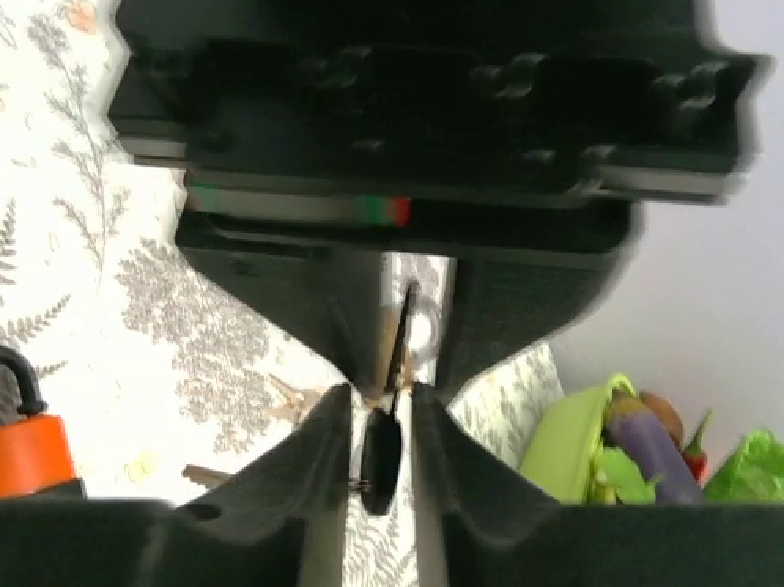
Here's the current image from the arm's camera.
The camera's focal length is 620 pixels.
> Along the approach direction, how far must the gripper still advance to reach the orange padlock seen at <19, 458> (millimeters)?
18 mm along the approach axis.
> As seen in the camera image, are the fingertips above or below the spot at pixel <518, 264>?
The fingertips appear below the spot at pixel <518, 264> in the camera image.
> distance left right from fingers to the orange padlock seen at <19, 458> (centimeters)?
Should be 12.7 cm left.
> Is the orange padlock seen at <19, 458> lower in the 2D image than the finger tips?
Yes.
